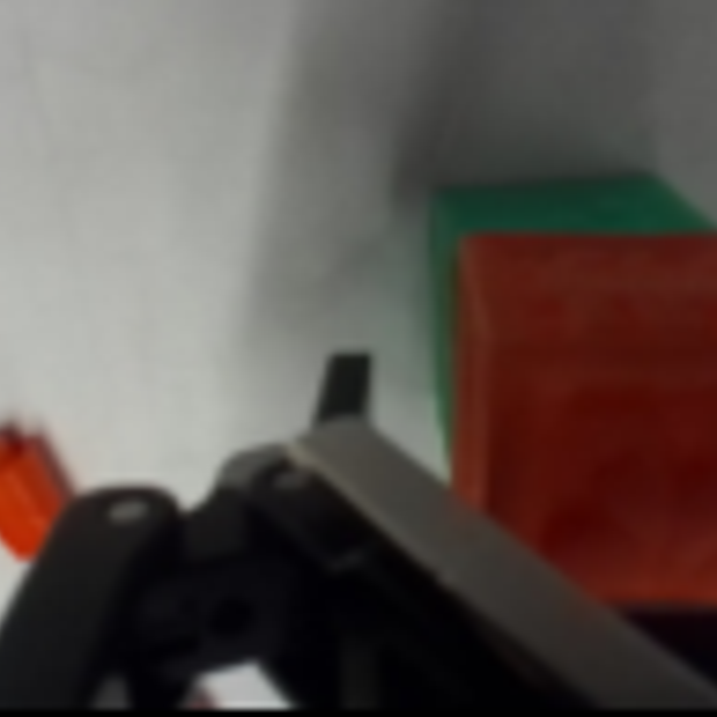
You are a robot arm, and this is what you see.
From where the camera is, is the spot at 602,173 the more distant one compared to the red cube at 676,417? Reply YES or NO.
YES

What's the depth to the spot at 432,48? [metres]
0.19 metres

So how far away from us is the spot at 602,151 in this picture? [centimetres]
20 centimetres

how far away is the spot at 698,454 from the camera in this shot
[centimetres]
12 centimetres

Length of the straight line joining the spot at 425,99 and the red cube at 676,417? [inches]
4 inches

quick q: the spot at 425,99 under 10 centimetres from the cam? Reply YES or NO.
NO

